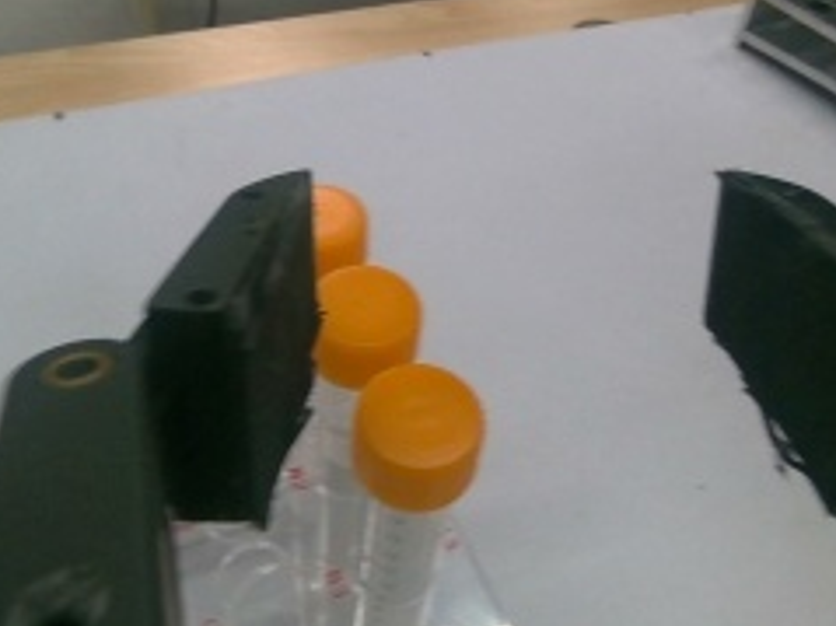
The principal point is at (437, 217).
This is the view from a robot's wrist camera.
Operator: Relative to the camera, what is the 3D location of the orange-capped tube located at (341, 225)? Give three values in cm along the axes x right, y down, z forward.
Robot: -1.9, 0.2, 15.0
